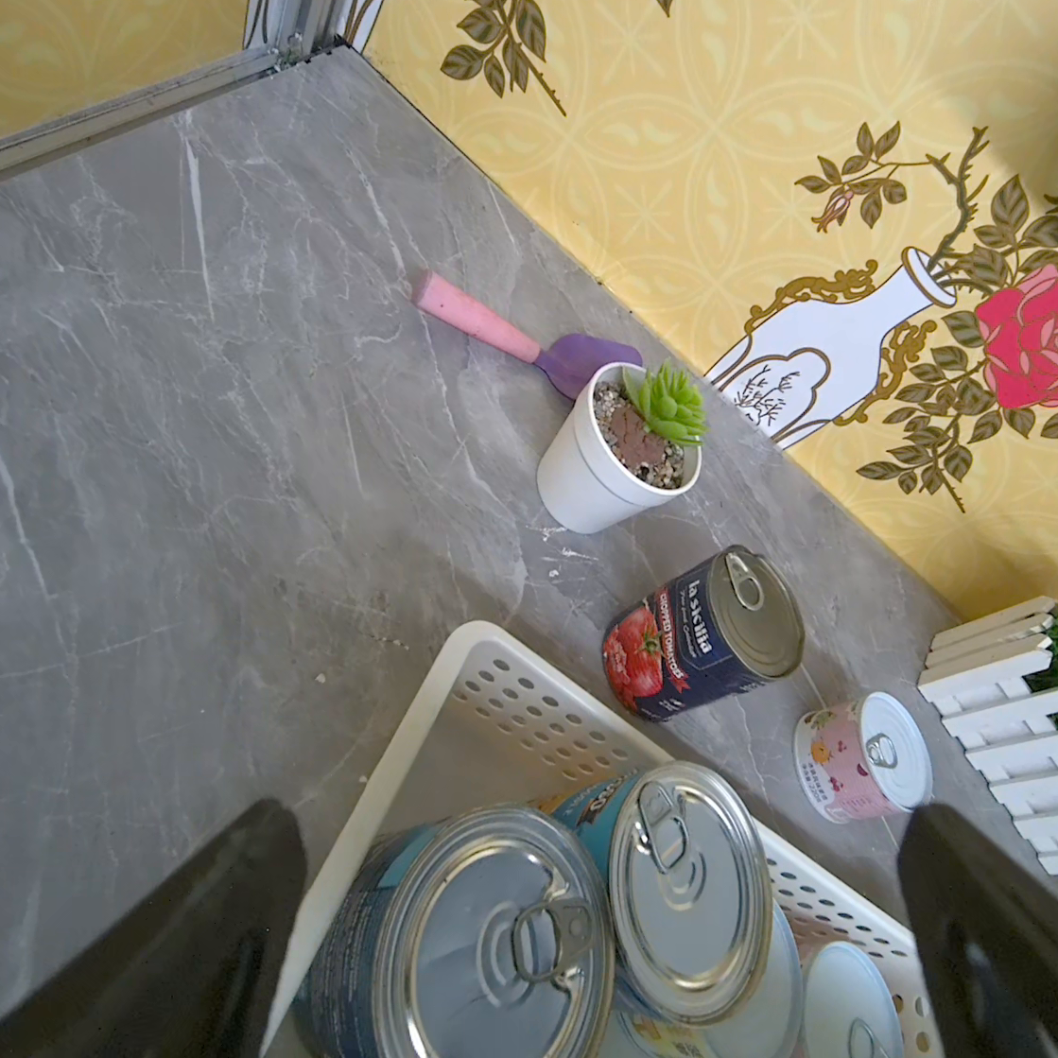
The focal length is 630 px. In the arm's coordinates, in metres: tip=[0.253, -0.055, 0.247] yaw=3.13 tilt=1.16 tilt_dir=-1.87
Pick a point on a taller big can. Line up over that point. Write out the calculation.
Taller big can: pixel (691, 877)
Where the gripper would land: (315, 896)
Gap right in the image: about 0.141 m
Gap up in the image: about 0.009 m
Image right, in the arm's axes = (cos(yaw), sin(yaw)) = (cos(3.13), sin(3.13)) = (-1.000, 0.012)
Image up, in the arm's axes = (-sin(yaw), cos(yaw)) = (-0.012, -1.000)
Move = gap right * image right + gap up * image up = 0.141 * (-1.000, 0.012) + 0.009 * (-0.012, -1.000) = (-0.141, -0.007) m
Goal = tip + move = (0.253, -0.055) + (-0.141, -0.007) = (0.112, -0.062) m
Distance to move = sqrt((-0.141)^2 + (-0.007)^2) = 0.141 m
Lined up to begin with (within 0.02 m)? 0.141 >= 0.02, so no
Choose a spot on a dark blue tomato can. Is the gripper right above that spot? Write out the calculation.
Dark blue tomato can: pixel (700, 636)
Where the gripper would land: (315, 896)
Gap right in the image: about 0.176 m
Gap up in the image: about 0.119 m
Image right, in the arm's axes = (cos(yaw), sin(yaw)) = (cos(3.13), sin(3.13)) = (-1.000, 0.012)
Image up, in the arm's axes = (-sin(yaw), cos(yaw)) = (-0.012, -1.000)
Move = gap right * image right + gap up * image up = 0.176 * (-1.000, 0.012) + 0.119 * (-0.012, -1.000) = (-0.177, -0.117) m
Goal = tip + move = (0.253, -0.055) + (-0.177, -0.117) = (0.076, -0.172) m
Distance to move = sqrt((-0.177)^2 + (-0.117)^2) = 0.212 m
Lined up (within 0.02 m)? 0.212 >= 0.02, so no
